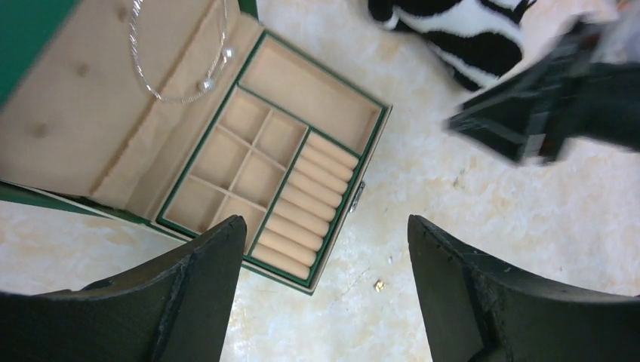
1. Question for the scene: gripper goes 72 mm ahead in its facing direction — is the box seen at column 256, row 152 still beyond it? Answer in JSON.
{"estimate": true}
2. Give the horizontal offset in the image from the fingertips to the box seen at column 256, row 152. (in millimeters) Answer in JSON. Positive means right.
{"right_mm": -67}
